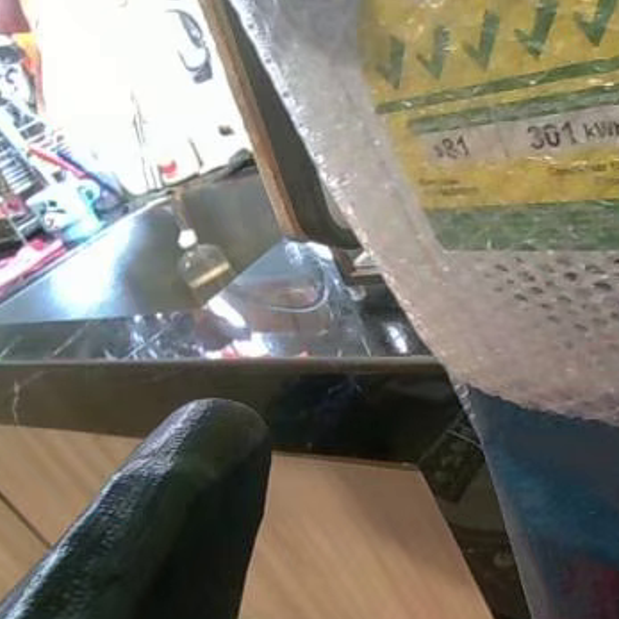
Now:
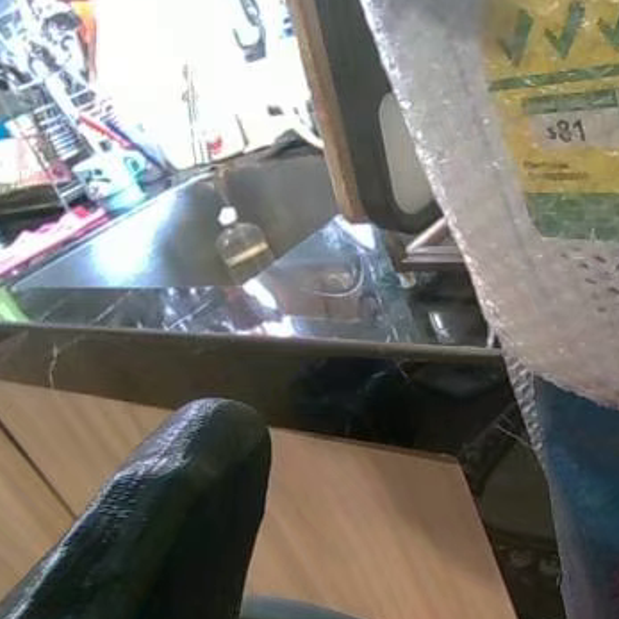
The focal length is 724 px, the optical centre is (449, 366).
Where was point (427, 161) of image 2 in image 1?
[331, 184]
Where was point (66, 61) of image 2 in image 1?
[12, 94]
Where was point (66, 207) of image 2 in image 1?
[24, 241]
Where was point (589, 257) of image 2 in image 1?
[491, 267]
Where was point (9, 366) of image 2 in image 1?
out of view
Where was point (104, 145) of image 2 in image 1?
[57, 176]
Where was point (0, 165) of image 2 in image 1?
out of view
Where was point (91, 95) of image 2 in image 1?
[41, 126]
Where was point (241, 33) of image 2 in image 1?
[187, 55]
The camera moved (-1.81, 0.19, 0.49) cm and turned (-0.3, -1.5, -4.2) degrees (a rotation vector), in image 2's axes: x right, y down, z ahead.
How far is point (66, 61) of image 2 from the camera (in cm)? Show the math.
Same point in image 1: (12, 94)
Lens distortion: small
With the camera's turn undone = (12, 94) rotated by (0.3, 1.5, 4.2) degrees = (57, 64)
Disparity in x = 57 - 66 = -9 px, too small to triangulate
Estimated depth ≈ 127.7 cm
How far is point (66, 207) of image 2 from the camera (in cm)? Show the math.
Same point in image 1: (24, 241)
Lens distortion: small
With the camera's turn undone = (24, 241) rotated by (0.3, 1.5, 4.2) degrees = (59, 209)
Disparity in x = 59 - 66 = -7 px, too small to triangulate
Estimated depth ≈ 130.8 cm
